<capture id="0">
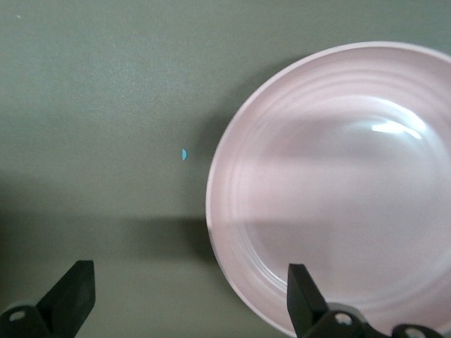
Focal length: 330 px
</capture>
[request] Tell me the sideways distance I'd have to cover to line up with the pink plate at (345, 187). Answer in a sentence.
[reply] To be in line with the pink plate at (345, 187), the fingertips should slide 10.2 centimeters to the right.
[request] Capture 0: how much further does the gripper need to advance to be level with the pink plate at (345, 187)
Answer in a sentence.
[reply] The axial distance from the jaws to the pink plate at (345, 187) is 6.3 centimeters.
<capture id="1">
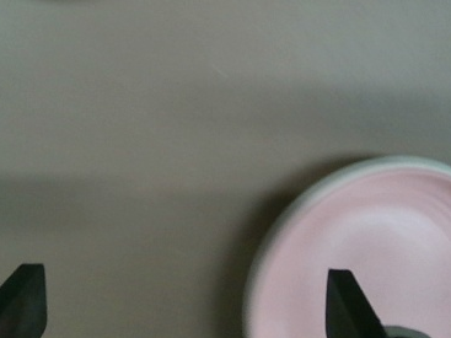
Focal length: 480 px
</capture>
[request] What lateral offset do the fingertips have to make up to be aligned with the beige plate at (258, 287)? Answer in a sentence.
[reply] The left/right gap between the gripper fingers and the beige plate at (258, 287) measures 3.6 centimeters to the right.
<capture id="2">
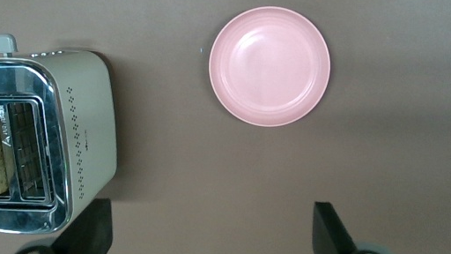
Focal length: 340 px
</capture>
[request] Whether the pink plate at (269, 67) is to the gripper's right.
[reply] Yes.
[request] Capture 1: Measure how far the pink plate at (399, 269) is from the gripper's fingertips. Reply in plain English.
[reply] Distance from the fingertips to the pink plate at (399, 269): 20.6 centimeters.
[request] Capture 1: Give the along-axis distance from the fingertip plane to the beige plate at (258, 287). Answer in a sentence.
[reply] The remaining forward travel before the fingers are even with the beige plate at (258, 287) is 11.9 centimeters.
